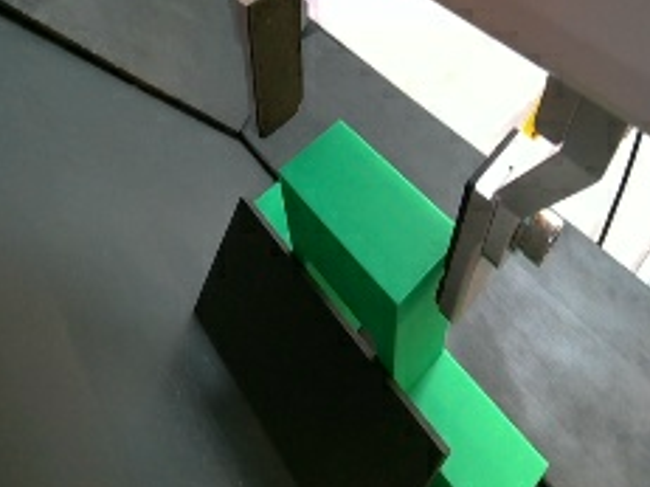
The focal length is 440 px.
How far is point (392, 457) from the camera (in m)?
0.149
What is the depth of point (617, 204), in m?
0.482
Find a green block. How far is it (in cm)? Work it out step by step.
Pixel: (375, 240)
Edge pixels: (333, 286), (434, 206)
Size in the image = √((434 − 333)² + (286 − 206)²) = 129 px
True size ≈ 4.2 cm
Depth = focal length × true size / size in the image = 440 × 4.2 / 129 = 14.3 cm
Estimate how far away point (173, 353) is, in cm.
18.0
